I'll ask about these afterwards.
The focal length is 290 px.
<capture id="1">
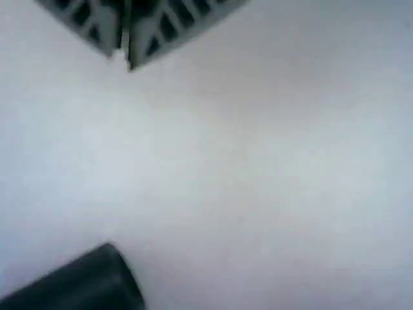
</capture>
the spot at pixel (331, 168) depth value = 16.2 cm
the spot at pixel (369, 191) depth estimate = 15.8 cm
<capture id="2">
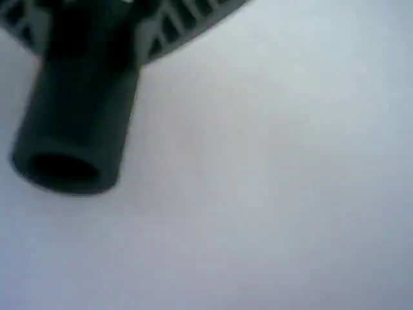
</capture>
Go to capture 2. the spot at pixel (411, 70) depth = 11.9 cm
